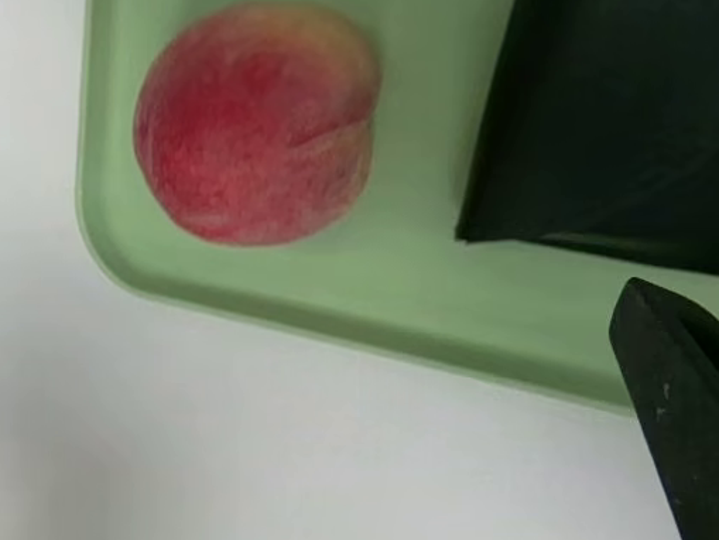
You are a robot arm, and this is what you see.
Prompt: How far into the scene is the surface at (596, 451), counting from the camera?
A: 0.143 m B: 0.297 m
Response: B

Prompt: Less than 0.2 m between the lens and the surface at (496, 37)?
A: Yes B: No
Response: B

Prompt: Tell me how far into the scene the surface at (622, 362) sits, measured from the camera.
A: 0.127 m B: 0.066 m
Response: A

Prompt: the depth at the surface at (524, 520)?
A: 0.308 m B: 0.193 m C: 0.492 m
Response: A

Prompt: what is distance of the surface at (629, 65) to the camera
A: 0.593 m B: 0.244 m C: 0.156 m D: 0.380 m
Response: B

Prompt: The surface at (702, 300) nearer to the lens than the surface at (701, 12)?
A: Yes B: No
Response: B

